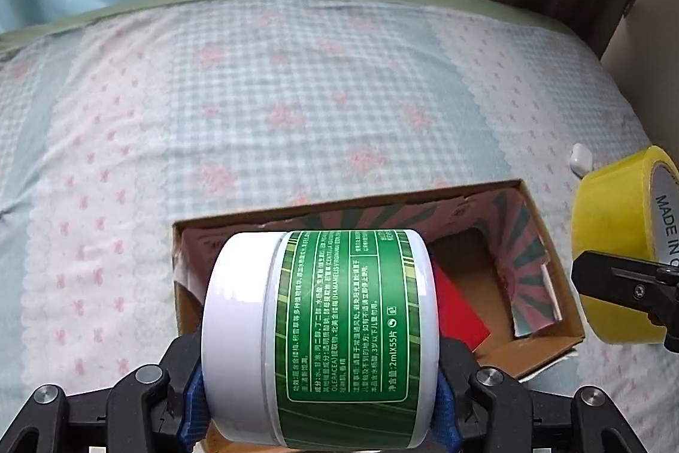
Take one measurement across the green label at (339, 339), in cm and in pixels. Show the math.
Physical size ≈ 3.3 cm
Opposite edges: (274, 340), (419, 338)
Size in the image = √((419 − 274)² + (340 − 338)²) = 145 px
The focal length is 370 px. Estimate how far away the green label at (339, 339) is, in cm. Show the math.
Depth = focal length × physical size ÷ size in the image = 370 × 3.3 ÷ 145 = 8.4 cm
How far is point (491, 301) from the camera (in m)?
0.36
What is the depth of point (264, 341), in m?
0.08
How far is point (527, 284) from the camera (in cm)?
31.6
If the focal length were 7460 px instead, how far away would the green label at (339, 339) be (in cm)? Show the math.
Depth = focal length × physical size ÷ size in the image = 7460 × 3.3 ÷ 145 = 169.8 cm
